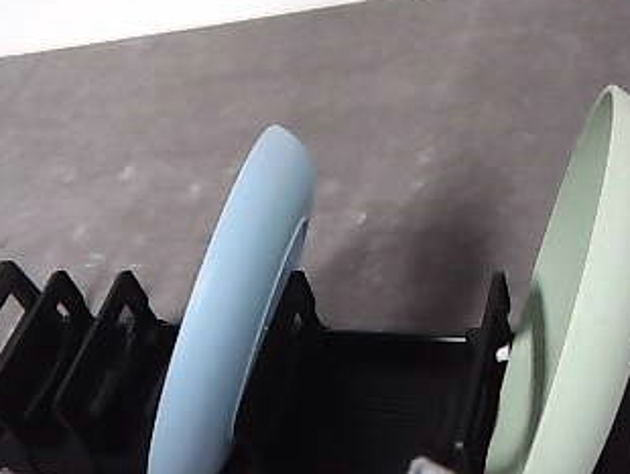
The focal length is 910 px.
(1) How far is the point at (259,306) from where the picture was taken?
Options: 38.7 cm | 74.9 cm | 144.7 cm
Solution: 38.7 cm
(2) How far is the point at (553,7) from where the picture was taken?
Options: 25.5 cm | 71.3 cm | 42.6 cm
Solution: 71.3 cm
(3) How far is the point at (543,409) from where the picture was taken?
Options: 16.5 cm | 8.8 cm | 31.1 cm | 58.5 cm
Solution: 31.1 cm
